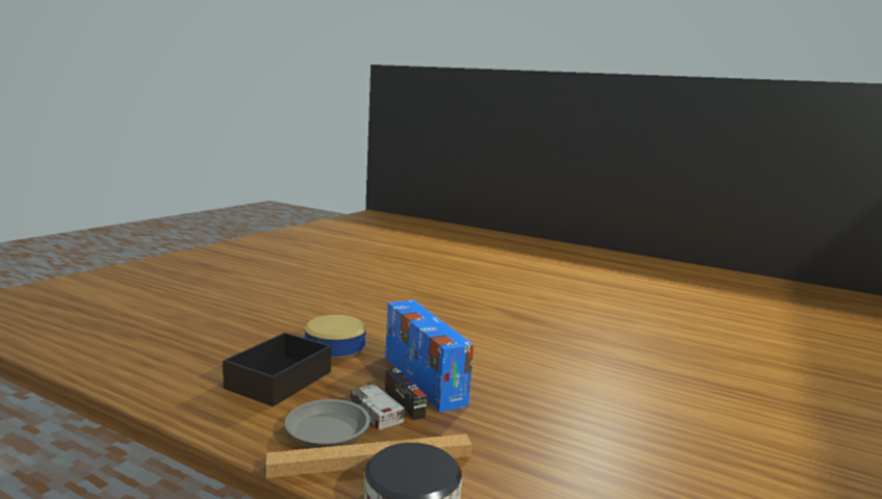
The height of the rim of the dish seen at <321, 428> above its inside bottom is 1.1 centimetres.
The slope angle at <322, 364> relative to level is 90°.
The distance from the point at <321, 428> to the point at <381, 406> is 6.7 centimetres.
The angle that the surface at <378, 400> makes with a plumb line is 90°.
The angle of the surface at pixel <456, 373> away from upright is 0°.
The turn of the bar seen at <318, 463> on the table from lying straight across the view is 16°.
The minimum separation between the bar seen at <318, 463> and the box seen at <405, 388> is 5.6 centimetres.
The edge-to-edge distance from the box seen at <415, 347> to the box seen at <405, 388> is 2.1 centimetres.
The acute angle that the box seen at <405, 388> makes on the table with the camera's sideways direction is 61°.
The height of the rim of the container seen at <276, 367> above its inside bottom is 3.4 centimetres.
